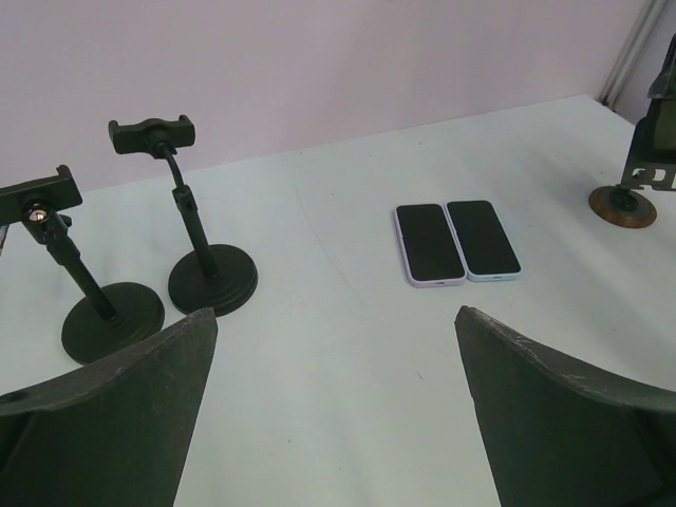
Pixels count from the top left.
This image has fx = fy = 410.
1. The black phone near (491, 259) would fall on which page of a book spread, left or right, if the image is printed as-is?
right
2. Poking the black phone so it moves toward the image's vertical centre line: right or left side?
right
